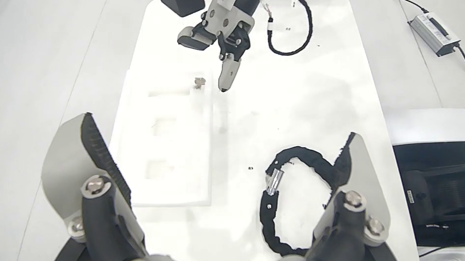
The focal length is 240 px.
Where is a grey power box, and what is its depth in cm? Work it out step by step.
Location: (439, 38)
Opposite edges: (417, 15), (452, 51)
Apparent size = √((452 − 417)² + (51 − 15)²) = 50 px
Actual size ≈ 28.7 cm
Depth = focal length × actual size / apparent size = 240 × 28.7 / 50 = 137.8 cm
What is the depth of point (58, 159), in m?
0.09
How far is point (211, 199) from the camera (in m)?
0.45
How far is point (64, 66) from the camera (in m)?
1.39
